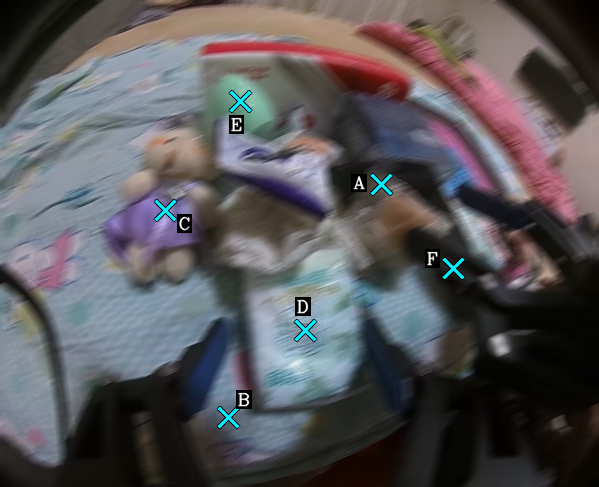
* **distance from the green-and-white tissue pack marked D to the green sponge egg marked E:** 0.127 m.
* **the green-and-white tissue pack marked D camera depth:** 0.098 m.
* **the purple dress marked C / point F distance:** 0.143 m.
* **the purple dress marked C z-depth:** 0.106 m.
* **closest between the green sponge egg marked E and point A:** The green sponge egg marked E.
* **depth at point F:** 0.083 m.
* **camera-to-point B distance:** 0.095 m.
